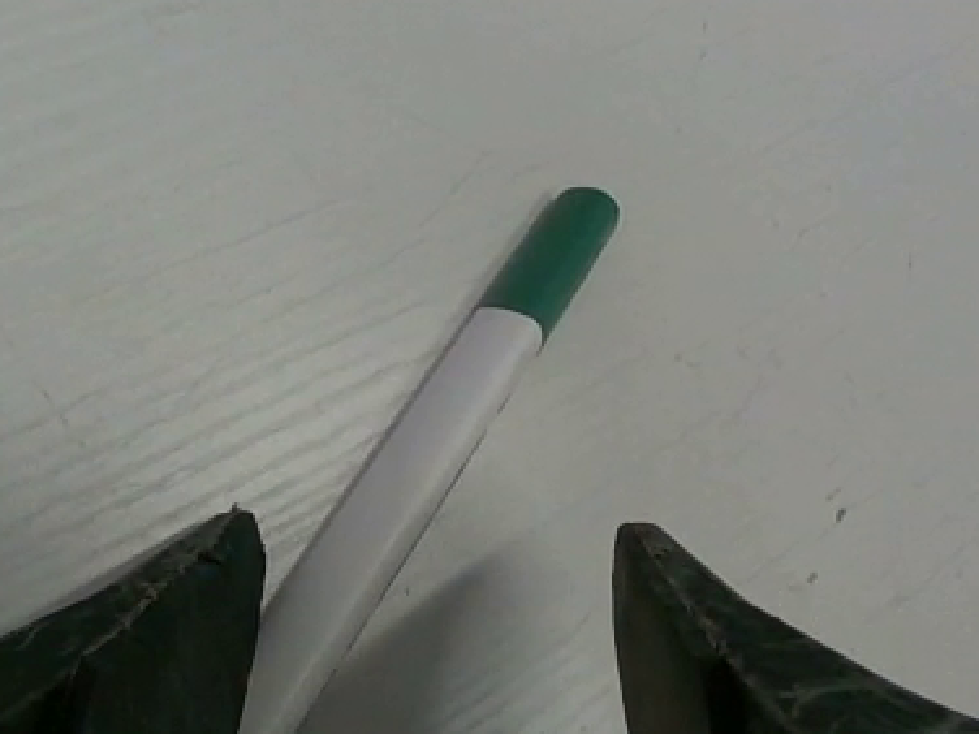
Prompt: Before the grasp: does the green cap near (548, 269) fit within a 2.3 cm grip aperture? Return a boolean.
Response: True

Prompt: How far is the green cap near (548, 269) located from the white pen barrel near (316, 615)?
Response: 7 cm

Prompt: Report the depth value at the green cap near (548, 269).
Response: 18 cm

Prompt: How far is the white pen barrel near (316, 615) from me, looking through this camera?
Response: 16 cm

